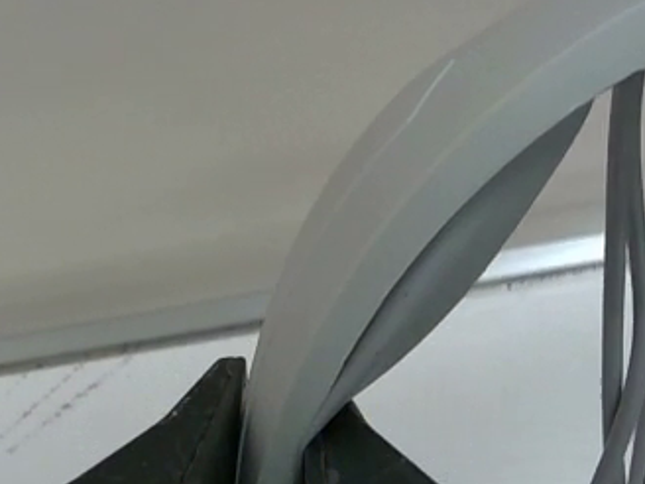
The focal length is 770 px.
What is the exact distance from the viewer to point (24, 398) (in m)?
0.531

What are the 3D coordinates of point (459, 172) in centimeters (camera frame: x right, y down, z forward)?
(1.6, -0.8, 9.1)

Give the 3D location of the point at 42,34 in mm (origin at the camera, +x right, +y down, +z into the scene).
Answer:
(-126, -93, 350)

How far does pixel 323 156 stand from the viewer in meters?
0.443

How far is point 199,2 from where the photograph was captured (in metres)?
0.344

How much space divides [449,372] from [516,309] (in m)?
0.060

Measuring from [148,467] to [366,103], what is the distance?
0.337 m

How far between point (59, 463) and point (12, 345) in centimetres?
10.7

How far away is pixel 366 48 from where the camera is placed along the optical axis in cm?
37.6

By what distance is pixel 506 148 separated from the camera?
3.60 inches

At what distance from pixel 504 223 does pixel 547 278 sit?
41.0 centimetres

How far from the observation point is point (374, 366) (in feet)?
0.343

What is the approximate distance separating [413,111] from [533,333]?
0.405 meters

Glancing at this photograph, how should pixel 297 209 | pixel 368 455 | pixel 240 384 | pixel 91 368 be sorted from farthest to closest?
pixel 91 368, pixel 297 209, pixel 240 384, pixel 368 455

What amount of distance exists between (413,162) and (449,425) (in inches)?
15.41

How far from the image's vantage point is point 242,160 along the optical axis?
44.0cm

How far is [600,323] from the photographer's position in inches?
18.75

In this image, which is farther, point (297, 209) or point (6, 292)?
point (6, 292)

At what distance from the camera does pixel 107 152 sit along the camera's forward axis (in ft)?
1.384

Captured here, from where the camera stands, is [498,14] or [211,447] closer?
[211,447]

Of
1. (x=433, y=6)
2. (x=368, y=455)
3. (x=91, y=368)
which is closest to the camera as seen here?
(x=368, y=455)

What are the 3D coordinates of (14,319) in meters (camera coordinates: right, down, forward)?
(-0.229, 0.058, 0.566)
